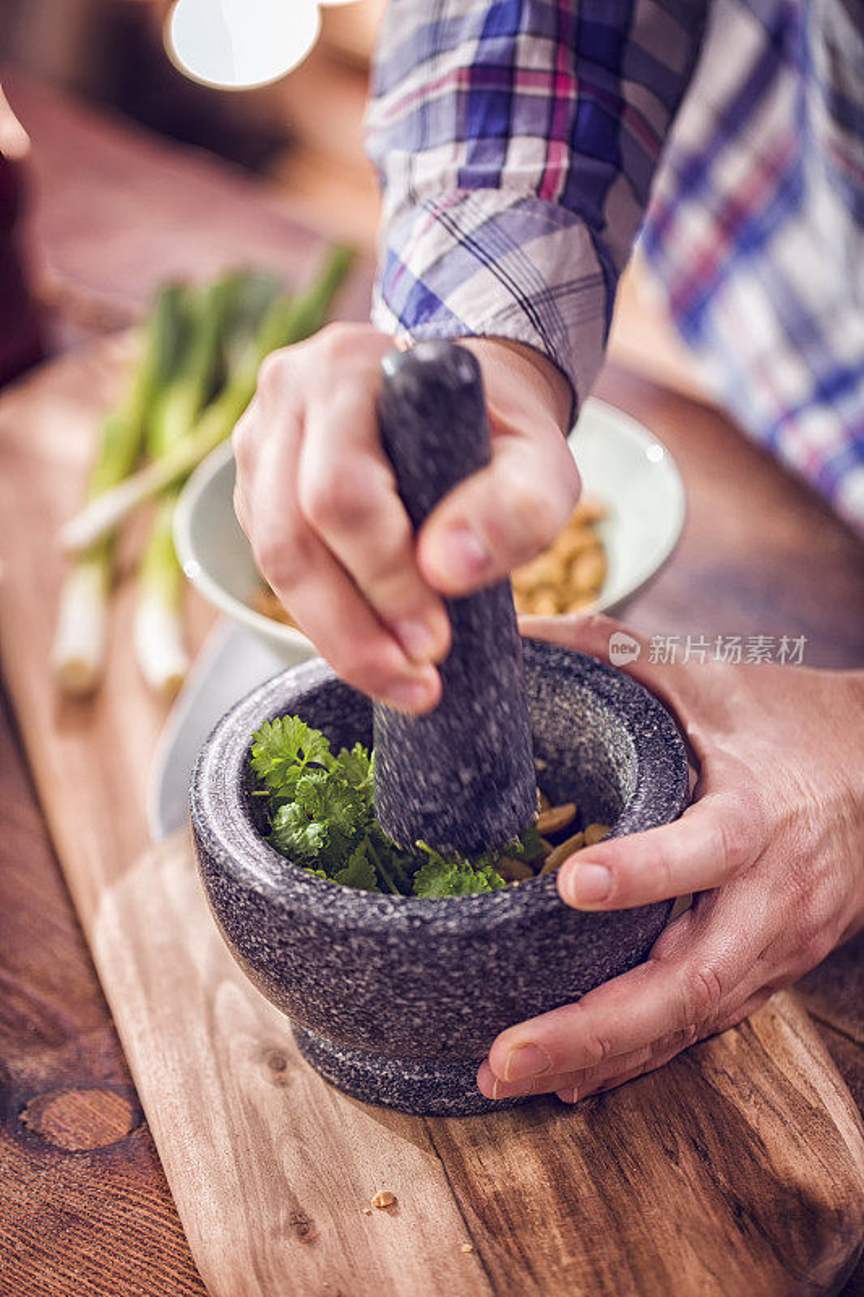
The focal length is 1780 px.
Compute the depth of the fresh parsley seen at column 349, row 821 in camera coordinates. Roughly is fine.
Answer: 0.48 metres
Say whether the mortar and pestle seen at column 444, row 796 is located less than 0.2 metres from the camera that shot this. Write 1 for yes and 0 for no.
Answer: 0
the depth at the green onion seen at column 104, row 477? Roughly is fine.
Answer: 0.74 metres
